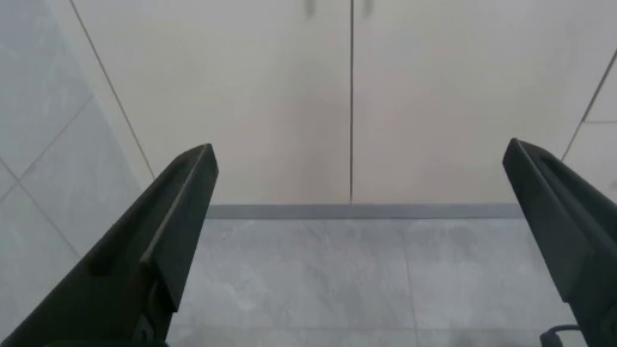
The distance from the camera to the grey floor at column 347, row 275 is 80.2 cm.
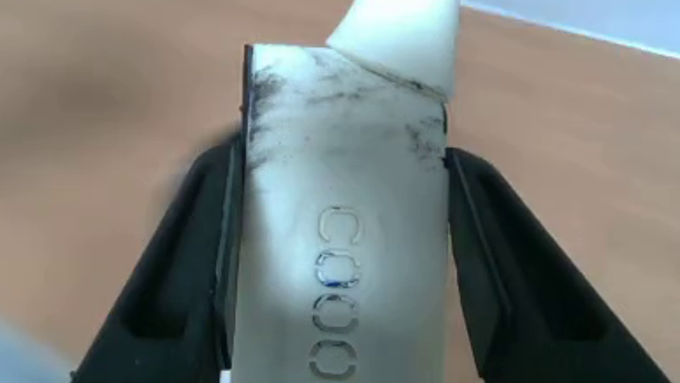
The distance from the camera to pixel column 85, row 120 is 62.2 cm.
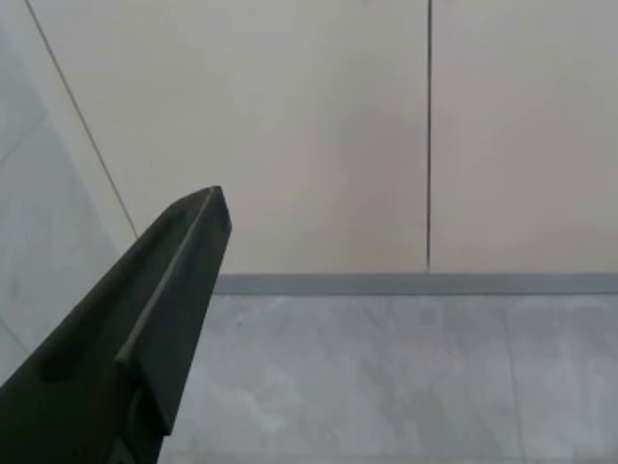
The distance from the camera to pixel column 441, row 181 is 64.1 cm.
